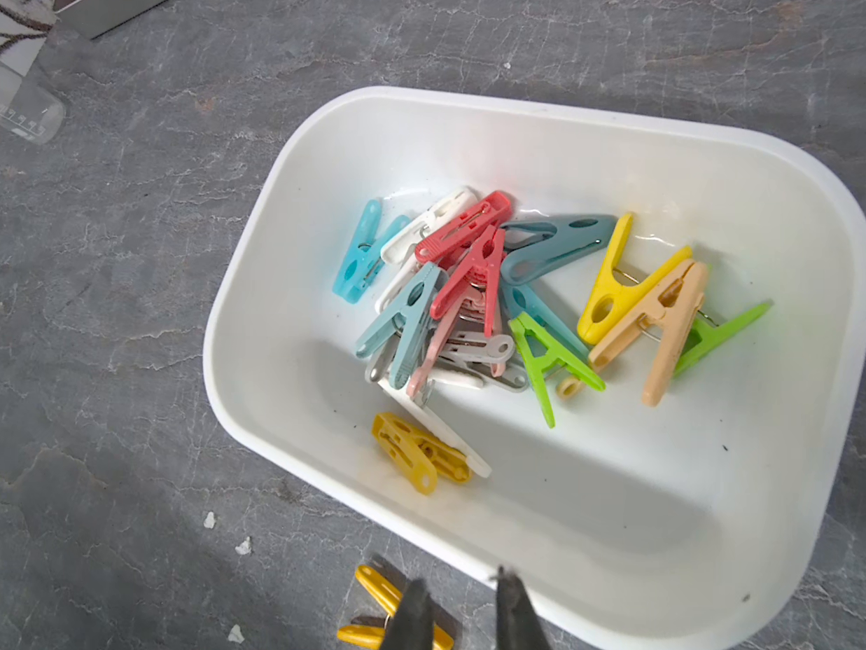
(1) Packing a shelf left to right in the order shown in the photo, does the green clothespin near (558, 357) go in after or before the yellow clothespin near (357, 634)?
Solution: after
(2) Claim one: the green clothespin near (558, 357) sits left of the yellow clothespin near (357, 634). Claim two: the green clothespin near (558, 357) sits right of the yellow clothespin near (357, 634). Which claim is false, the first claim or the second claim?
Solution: the first claim
